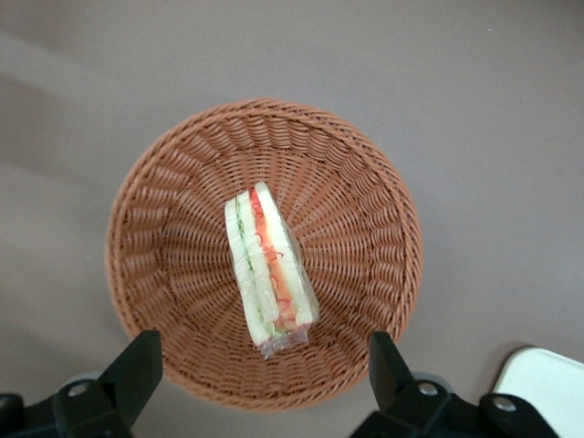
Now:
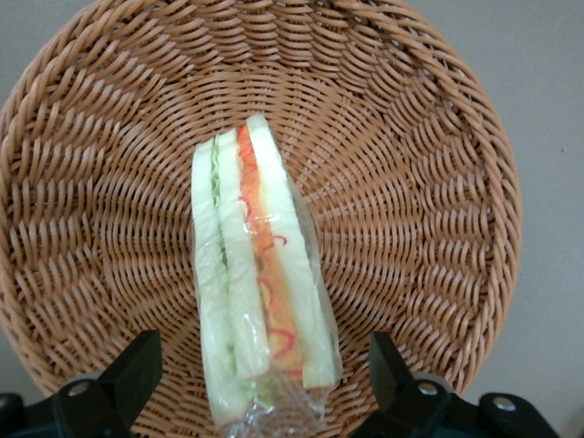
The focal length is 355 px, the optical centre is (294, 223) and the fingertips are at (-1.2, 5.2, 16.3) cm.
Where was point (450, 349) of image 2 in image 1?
[390, 313]
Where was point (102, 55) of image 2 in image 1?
[170, 158]
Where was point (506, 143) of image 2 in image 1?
[406, 189]
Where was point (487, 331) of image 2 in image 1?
[409, 300]
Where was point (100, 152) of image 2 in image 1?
[165, 210]
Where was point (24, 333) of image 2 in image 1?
[134, 323]
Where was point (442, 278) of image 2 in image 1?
[384, 270]
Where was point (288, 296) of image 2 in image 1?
[285, 282]
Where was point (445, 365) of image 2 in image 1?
[387, 323]
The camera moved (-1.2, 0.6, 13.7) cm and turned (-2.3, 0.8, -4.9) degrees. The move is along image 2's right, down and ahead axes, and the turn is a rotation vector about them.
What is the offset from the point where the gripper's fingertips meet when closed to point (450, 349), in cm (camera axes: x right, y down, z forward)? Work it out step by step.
In image 1: (390, 313)
Lens distortion: small
With the camera's turn undone = (390, 313) rotated by (2.3, -0.8, 4.9) degrees = (376, 305)
Shift in x = 376 - 450 = -74 px
Pixels from centre = 376 - 294 = 82 px
Depth = (focal length * move right - pixels from centre * move ahead) / shift = (355 * (-1.2) - 82 * 13.7) / (-74) = (-426 - 1123.4) / (-74) = -1549.4 / (-74) = 20.9 cm
Right of the camera = (x - centre x) * depth / focal length = (450 - 294) * 20.9 / 355 = 9.2 cm
Down from the camera = (y - centre y) * depth / focal length = (349 - 223) * 20.9 / 355 = 7.4 cm
Offset = (right, down, depth) - fingertips = (9.2, 7.4, 20.9) - (-1.2, 5.2, 16.3) = (10.4, 2.2, 4.6) cm
Between the fingers? no
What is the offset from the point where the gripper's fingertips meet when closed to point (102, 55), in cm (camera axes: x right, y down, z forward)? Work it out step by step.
In image 1: (170, 158)
Lens distortion: small
With the camera's turn undone = (170, 158) rotated by (2.3, -0.8, 4.9) degrees = (170, 132)
Shift in y = 132 - 55 = 77 px
Pixels from centre = 132 - 223 = -91 px
Depth = (focal length * move down - pixels from centre * move ahead) / shift = (355 * 0.6 - (-91) * 13.7) / 77 = (213 - (-1246.7)) / 77 = 1459.7 / 77 = 19.0 cm
Right of the camera: about -10.4 cm
Down from the camera: about -9.1 cm
Offset = (right, down, depth) - fingertips = (-10.4, -9.1, 19.0) - (-1.2, 5.2, 16.3) = (-9.2, -14.3, 2.7) cm
Between the fingers? no
